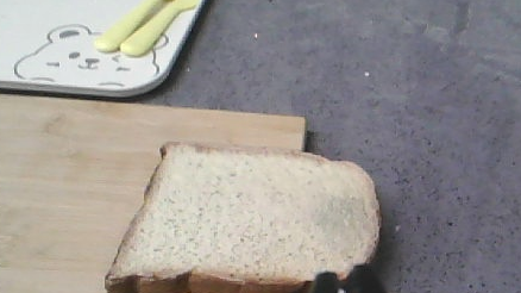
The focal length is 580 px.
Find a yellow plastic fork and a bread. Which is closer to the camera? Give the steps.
Yellow plastic fork: pixel (110, 41), depth ≈ 50.3 cm
Bread: pixel (233, 225), depth ≈ 32.6 cm
Comparison: 32.6 < 50.3
Answer: bread
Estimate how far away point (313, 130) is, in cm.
44.7
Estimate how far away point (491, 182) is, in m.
0.416
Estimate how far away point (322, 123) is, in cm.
45.4
